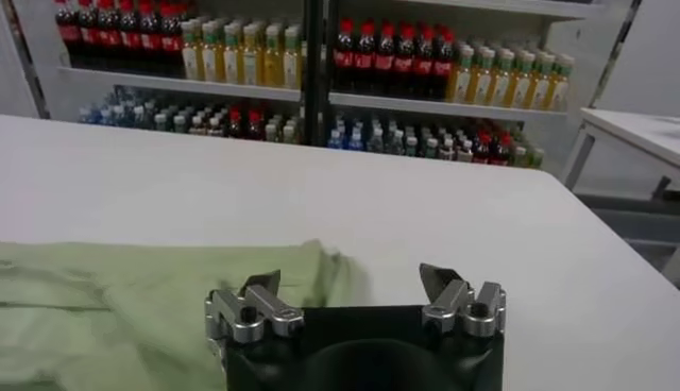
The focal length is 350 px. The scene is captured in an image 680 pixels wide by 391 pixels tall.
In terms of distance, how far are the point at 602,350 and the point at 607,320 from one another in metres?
0.045

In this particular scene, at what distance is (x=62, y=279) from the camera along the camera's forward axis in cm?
31.7

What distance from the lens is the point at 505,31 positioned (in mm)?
1480

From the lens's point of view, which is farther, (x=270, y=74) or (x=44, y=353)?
(x=270, y=74)

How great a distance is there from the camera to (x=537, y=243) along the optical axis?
0.441 metres

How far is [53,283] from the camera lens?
0.312 meters

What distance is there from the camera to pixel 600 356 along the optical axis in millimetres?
304

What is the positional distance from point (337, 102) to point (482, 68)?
1.761ft

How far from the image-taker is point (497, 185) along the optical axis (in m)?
0.576

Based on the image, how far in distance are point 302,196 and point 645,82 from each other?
2196 millimetres

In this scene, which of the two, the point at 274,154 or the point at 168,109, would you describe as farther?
the point at 168,109

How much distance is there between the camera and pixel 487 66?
49.24 inches

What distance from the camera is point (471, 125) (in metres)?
1.513

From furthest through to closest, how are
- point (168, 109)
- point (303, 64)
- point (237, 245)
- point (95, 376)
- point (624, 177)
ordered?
point (624, 177) > point (168, 109) > point (303, 64) > point (237, 245) > point (95, 376)

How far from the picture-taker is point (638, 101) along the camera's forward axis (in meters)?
1.872

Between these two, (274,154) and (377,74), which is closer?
(274,154)

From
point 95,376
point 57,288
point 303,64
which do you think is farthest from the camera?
point 303,64

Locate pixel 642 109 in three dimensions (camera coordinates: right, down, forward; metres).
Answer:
(1.620, -0.486, 1.895)

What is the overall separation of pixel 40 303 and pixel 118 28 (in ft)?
4.210

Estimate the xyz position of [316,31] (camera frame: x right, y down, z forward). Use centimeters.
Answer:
(-8.9, -53.6, 111.7)

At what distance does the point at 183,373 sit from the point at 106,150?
456mm

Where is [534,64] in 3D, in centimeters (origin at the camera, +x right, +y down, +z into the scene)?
(68.4, -48.4, 125.2)

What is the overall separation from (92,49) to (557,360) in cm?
161.6
